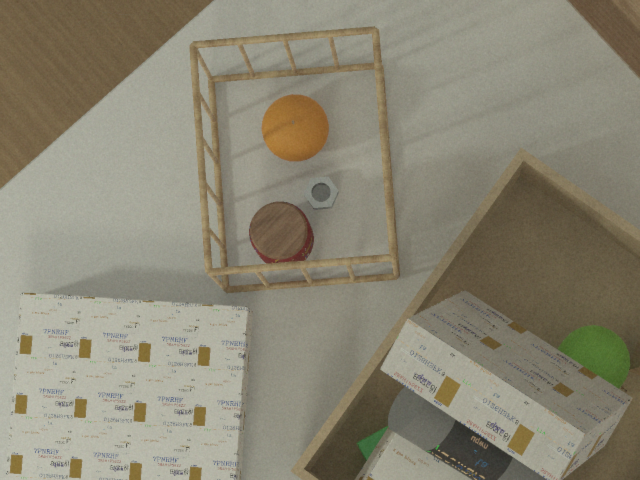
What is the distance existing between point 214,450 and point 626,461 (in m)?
0.429

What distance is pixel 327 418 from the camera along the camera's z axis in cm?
257.1

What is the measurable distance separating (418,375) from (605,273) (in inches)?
12.49

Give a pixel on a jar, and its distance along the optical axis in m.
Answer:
(281, 233), 2.497 m

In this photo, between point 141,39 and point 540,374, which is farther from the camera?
point 141,39

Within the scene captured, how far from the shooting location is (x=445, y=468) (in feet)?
8.070

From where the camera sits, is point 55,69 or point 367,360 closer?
point 367,360

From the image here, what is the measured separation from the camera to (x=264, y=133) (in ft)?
8.400

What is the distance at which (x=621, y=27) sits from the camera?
8.815 ft

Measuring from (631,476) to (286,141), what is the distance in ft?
1.640

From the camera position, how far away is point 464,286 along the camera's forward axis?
2576 millimetres

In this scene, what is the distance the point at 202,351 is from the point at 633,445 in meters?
0.459

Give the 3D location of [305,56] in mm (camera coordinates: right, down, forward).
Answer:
(-15, -196, 2614)

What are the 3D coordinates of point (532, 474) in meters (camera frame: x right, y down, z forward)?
(0.211, 0.232, 2.427)

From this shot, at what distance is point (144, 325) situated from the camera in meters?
2.525

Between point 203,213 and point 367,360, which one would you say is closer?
point 203,213

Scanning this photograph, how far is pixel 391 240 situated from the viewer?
2.383 m

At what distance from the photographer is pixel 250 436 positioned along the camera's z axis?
2.573m

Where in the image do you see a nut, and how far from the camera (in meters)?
(326,203), 2.579 meters
